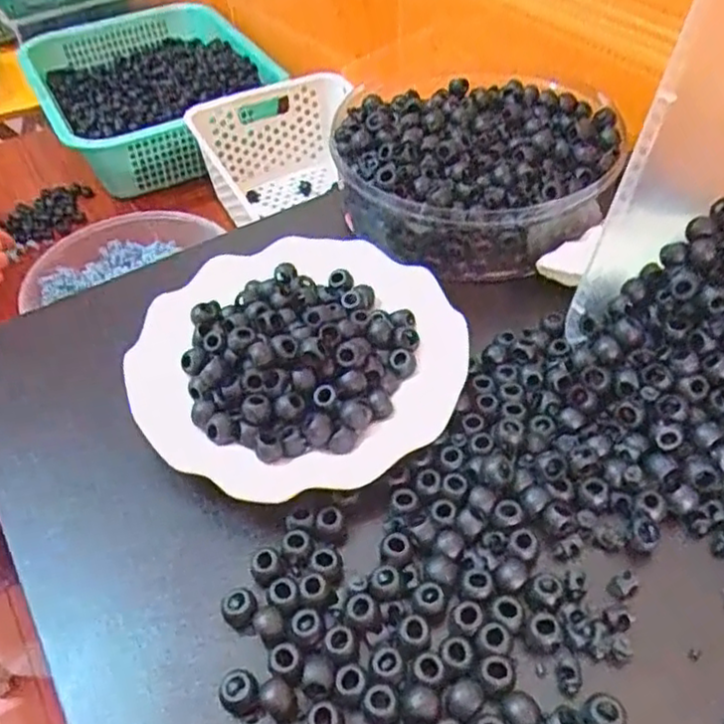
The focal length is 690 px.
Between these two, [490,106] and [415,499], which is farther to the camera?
[490,106]

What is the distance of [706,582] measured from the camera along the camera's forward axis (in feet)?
1.024

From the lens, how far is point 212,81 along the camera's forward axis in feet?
3.128

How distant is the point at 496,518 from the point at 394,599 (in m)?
0.062

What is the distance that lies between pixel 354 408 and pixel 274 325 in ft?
0.247

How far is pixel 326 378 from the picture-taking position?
363 mm

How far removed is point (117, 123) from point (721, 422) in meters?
0.896

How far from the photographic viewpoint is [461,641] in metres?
0.285

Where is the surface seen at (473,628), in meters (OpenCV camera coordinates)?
(0.047, 0.111, 0.288)

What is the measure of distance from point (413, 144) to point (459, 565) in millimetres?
269

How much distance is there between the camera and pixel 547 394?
36.5 cm

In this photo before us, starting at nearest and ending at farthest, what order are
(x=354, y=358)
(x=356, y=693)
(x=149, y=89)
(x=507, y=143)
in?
(x=356, y=693) < (x=354, y=358) < (x=507, y=143) < (x=149, y=89)

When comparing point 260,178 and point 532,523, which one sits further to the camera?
point 260,178

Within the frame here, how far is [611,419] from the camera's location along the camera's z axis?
1.146ft

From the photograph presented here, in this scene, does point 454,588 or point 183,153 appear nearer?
point 454,588

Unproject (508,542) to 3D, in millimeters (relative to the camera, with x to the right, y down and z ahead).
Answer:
(67, 83, 315)

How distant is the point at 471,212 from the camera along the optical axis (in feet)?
1.354

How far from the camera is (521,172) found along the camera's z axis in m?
0.429

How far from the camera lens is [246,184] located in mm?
926

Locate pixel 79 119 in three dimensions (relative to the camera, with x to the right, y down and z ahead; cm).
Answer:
(-44.5, -38.1, 108.6)

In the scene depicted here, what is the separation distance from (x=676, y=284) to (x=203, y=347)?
25.4 cm

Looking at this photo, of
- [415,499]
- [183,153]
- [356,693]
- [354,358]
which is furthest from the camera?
[183,153]
